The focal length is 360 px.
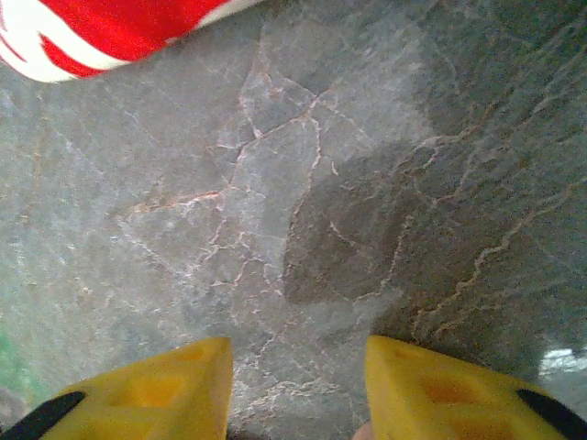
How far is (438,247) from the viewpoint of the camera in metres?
0.076

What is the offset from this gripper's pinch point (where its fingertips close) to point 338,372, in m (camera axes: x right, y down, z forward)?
(0.011, 0.009, 0.008)

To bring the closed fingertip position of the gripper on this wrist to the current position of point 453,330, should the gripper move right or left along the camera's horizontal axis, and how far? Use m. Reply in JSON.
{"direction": "right", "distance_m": 0.035}

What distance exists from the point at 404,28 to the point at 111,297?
0.443 ft

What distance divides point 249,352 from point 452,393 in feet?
0.208

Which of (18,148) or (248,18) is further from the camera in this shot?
(18,148)

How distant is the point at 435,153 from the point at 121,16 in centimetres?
6.4

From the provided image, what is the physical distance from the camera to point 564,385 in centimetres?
7.5

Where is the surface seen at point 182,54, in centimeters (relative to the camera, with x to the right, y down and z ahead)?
(-2.7, -3.9, 8.5)

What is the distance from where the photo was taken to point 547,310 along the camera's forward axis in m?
0.071

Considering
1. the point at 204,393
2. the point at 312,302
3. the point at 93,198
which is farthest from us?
the point at 93,198

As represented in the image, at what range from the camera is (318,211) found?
0.278ft

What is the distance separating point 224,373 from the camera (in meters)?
0.085

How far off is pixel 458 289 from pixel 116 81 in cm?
10.1

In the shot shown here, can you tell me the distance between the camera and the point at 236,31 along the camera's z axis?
77 mm

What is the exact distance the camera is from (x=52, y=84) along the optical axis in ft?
0.357

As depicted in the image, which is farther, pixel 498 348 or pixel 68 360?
pixel 68 360

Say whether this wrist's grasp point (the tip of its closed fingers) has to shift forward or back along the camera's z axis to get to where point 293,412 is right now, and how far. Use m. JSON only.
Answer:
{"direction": "forward", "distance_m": 0.023}

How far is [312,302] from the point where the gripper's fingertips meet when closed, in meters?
0.013

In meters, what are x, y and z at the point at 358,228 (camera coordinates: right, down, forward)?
(0.014, 0.003, 0.082)

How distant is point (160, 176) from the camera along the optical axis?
0.103 m

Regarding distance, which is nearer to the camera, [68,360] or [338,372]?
[338,372]

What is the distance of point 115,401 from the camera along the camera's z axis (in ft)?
0.208

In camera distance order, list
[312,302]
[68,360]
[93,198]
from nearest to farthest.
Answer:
[312,302] < [93,198] < [68,360]

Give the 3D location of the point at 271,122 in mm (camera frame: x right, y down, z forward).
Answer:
(-6, -21, 81)

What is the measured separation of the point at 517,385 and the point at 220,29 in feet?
0.306
